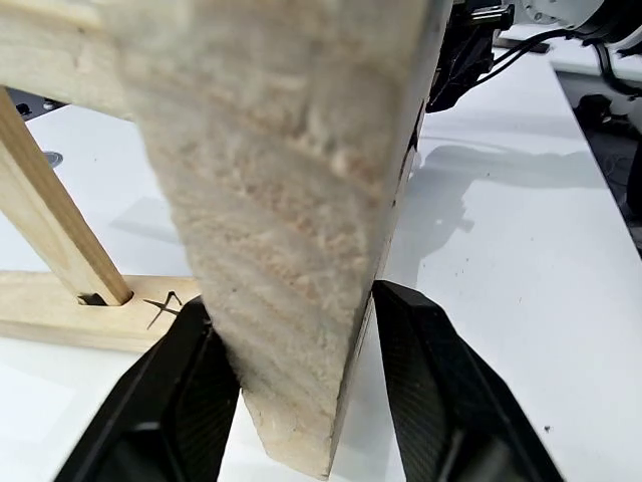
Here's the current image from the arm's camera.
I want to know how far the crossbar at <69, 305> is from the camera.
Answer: About 172mm
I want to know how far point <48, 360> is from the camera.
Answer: About 166mm
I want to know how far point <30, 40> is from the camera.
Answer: About 63mm
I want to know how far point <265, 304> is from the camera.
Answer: About 59mm
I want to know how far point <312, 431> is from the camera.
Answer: About 86mm
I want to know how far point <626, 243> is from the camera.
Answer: About 247mm
